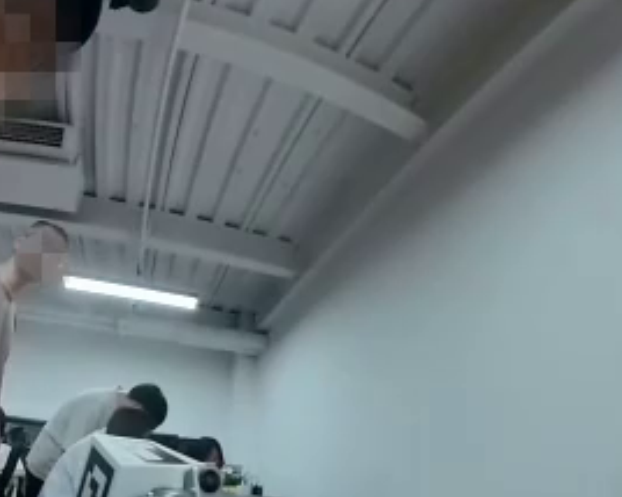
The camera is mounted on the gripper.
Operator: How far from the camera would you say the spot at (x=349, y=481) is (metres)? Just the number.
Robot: 1.84
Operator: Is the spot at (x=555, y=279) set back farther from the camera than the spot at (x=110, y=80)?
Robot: nope
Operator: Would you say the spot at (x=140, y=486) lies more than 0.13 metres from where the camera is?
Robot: yep
